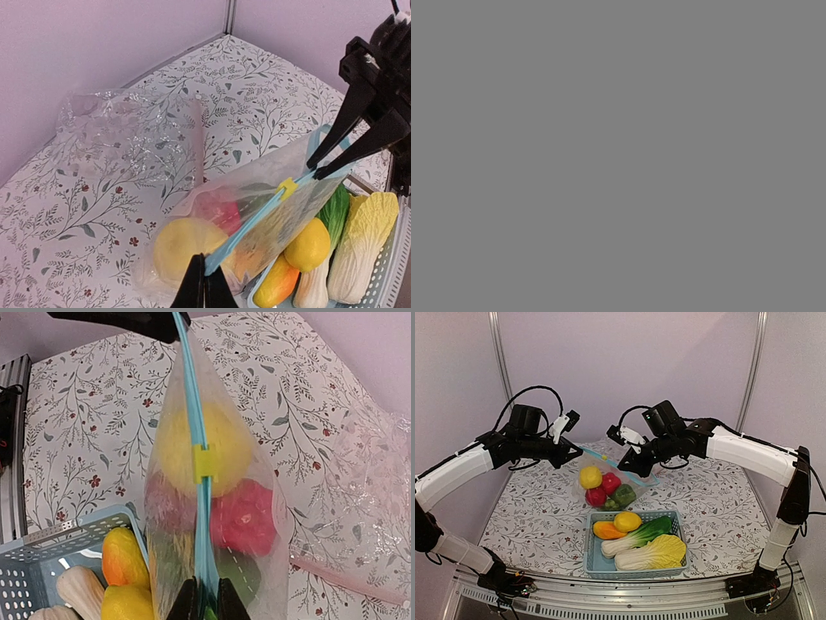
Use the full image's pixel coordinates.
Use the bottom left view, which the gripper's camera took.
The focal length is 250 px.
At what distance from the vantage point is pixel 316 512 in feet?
1.160

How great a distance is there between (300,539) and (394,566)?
0.189 metres

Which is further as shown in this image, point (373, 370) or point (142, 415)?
point (373, 370)

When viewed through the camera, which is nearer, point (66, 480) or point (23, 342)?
point (66, 480)

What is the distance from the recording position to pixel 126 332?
528mm

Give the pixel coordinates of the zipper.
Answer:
(200, 526)

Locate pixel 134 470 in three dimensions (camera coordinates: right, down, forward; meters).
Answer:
(-0.107, 0.008, 0.371)

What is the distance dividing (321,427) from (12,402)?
0.620 metres

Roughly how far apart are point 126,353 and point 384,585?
2.124 feet

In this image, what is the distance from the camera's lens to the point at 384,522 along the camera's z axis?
347mm

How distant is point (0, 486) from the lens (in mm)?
343

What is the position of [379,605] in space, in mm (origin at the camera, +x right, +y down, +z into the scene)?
(275, 222, 290)

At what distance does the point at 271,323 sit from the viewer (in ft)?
1.796

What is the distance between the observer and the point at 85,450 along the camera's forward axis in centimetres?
38.0

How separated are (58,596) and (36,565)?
0.187 feet

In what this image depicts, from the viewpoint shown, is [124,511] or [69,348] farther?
[69,348]

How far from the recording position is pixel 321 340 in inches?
21.06

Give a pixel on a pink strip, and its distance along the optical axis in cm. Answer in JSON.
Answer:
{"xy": [350, 580], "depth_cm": 30.9}

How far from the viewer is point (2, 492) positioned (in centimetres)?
33.9
